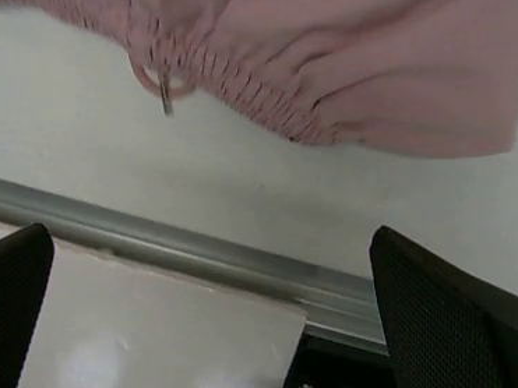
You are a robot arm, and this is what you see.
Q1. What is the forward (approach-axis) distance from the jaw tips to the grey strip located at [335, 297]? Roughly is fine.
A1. Approx. 7 cm

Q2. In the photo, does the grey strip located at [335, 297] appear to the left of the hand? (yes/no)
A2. No

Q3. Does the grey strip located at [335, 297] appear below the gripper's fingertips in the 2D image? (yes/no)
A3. Yes

